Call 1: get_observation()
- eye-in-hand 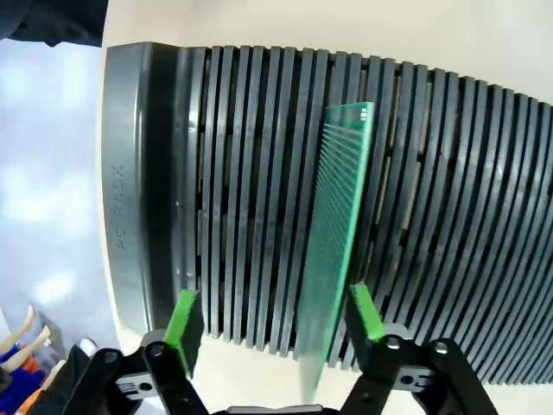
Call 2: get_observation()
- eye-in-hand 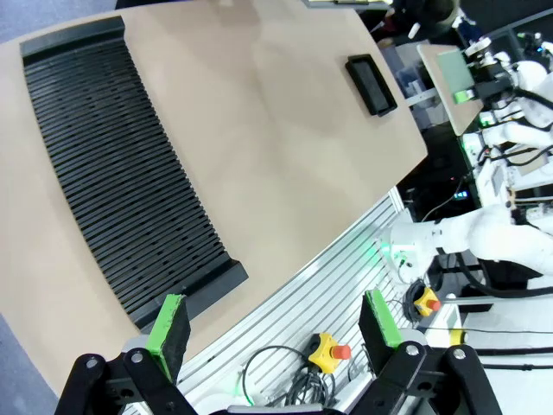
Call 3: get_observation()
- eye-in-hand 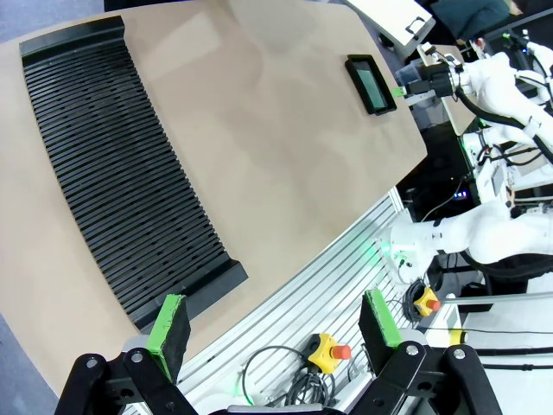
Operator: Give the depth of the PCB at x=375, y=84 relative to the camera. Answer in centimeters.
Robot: Roughly 86.6 cm.
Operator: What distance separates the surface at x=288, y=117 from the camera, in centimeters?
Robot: 63.9 cm, roughly.
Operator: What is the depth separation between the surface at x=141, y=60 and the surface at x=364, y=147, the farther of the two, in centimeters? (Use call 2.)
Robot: by 31.9 cm
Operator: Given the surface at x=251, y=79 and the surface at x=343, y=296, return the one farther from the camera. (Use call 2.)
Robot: That would be the surface at x=343, y=296.
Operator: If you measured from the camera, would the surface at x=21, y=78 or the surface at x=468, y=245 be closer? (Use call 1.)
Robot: The surface at x=468, y=245 is closer.
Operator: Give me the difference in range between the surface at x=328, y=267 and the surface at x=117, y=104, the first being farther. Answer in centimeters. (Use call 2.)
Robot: By about 44.1 cm.
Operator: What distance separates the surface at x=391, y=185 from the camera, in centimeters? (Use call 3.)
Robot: 82.9 cm from the camera.
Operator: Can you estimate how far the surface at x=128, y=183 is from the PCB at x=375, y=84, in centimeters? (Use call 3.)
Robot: I'd say 76.9 cm.
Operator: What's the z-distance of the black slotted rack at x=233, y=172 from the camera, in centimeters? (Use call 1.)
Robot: About 16.1 cm from the camera.
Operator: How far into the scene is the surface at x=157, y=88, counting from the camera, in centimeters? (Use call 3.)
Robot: The surface at x=157, y=88 sits about 47.6 cm away.
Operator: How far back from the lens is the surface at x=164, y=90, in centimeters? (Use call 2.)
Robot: Looks like 48.2 cm.
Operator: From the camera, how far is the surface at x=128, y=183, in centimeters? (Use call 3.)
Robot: Around 40.7 cm.
